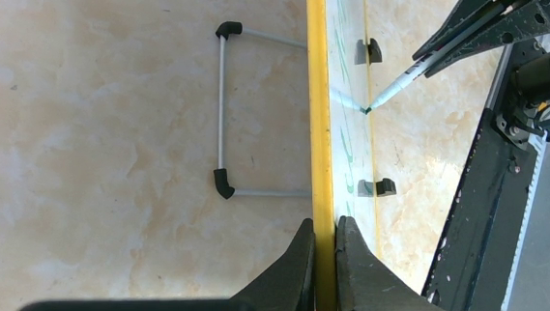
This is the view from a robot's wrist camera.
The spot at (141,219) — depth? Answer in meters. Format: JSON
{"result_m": 0.326}

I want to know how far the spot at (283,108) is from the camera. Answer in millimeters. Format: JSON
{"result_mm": 400}

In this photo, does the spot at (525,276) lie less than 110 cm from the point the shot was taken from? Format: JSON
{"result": true}

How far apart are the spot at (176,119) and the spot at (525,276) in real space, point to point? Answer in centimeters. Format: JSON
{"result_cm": 46.5}

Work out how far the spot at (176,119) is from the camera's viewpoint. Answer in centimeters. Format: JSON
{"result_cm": 35.5}

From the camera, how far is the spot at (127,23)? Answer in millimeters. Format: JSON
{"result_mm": 355}

